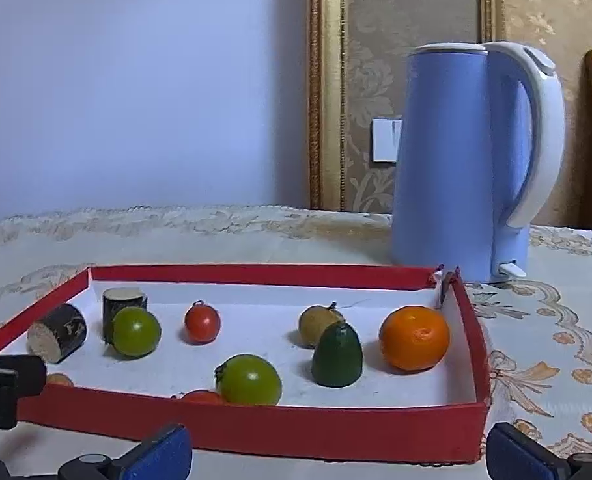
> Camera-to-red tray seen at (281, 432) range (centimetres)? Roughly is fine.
~21 cm
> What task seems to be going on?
The gripper seems to be about to pick up or sort items in a shallow box.
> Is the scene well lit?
Yes, the lighting is fairly even and the objects are easy to see, though the image is a little soft.
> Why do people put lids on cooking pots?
A lid traps heat and steam, so food cooks faster and less water boils away.
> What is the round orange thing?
An orange or similar citrus fruit
